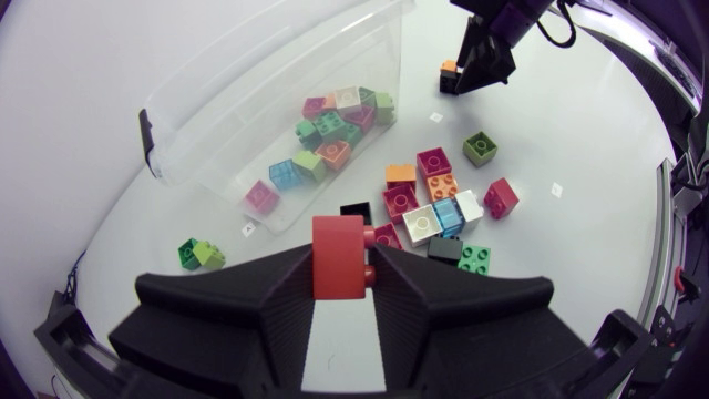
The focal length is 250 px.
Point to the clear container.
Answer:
(223,115)

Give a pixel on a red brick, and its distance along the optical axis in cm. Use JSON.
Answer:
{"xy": [338, 257], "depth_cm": 8.7}

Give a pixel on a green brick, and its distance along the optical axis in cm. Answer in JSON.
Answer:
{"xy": [201, 255], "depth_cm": 26.2}

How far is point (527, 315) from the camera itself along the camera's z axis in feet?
0.129

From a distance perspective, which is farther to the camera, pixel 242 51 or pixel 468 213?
pixel 242 51

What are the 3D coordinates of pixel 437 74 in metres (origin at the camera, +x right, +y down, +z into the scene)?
(0.158, -0.180, 0.379)

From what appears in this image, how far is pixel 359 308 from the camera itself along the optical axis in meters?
0.225

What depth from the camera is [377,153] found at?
31.9 centimetres

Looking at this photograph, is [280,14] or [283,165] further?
[280,14]

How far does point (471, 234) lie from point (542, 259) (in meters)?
0.092

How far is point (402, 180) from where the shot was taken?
0.255 m

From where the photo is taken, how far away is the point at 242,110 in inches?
5.74

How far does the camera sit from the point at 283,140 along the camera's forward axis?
20.2 cm

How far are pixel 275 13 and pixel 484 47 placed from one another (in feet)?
0.877

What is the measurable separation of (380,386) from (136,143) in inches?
25.24

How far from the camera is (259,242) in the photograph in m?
0.290

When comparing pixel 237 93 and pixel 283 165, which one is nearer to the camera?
pixel 283 165

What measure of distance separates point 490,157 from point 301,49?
298 millimetres

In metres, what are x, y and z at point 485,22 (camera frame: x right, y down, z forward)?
(0.162, -0.180, 0.211)

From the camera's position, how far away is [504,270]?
20.7 centimetres
